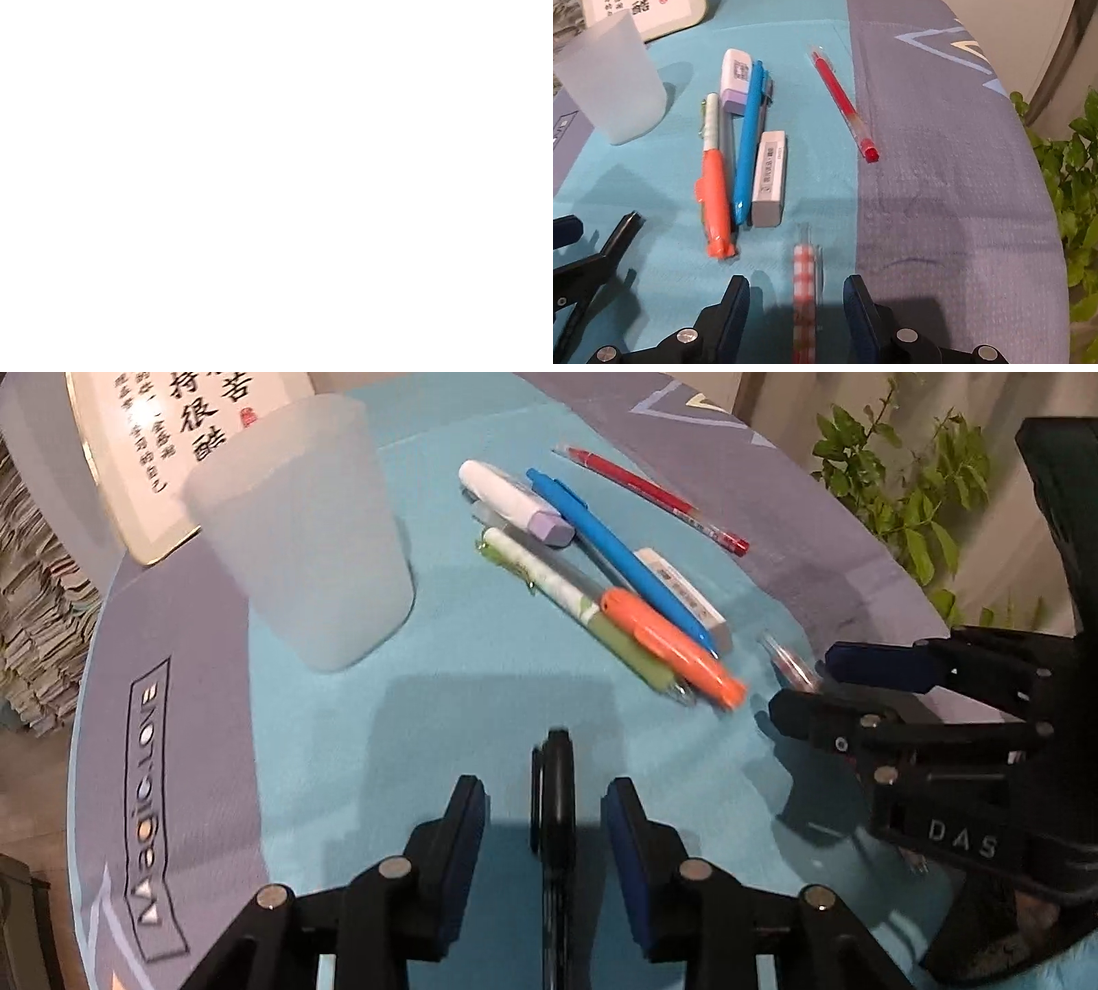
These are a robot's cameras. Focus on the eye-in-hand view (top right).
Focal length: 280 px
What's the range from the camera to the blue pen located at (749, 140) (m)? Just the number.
0.16
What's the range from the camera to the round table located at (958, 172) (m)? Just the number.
0.16
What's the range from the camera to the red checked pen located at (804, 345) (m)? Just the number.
0.11
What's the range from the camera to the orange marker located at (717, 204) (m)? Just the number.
0.14
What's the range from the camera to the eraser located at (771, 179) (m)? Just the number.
0.15
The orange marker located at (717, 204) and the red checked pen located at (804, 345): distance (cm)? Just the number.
8
